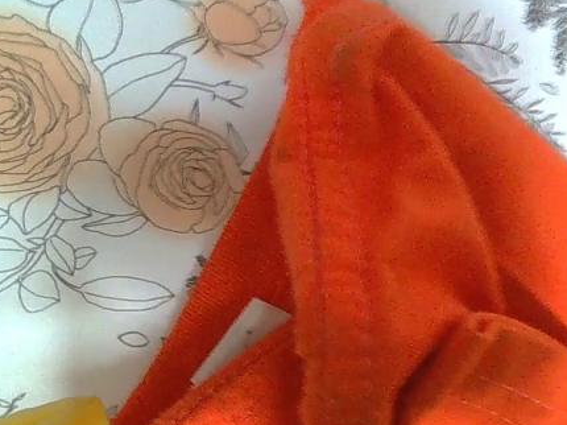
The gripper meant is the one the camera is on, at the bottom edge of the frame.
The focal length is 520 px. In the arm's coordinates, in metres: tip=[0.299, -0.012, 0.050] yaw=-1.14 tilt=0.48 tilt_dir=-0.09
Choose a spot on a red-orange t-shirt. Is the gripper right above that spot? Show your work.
Red-orange t-shirt: pixel (368, 243)
Spot straight below the gripper: (333, 404)
Error right in the picture: about 0.009 m
Error up in the picture: about 0.031 m
Picture right, in the arm's axes = (cos(yaw), sin(yaw)) = (cos(-1.14), sin(-1.14)) = (0.418, -0.909)
Picture up, in the arm's axes = (-sin(yaw), cos(yaw)) = (0.909, 0.418)
Move = error right * picture right + error up * picture up = 0.009 * (0.418, -0.909) + 0.031 * (0.909, 0.418) = (0.032, 0.005) m
Target = tip + move = (0.299, -0.012) + (0.032, 0.005) = (0.331, -0.007) m
Distance to move = sqrt(0.032^2 + 0.005^2) = 0.032 m
Lined up (within 0.02 m)? 0.032 >= 0.02, so no
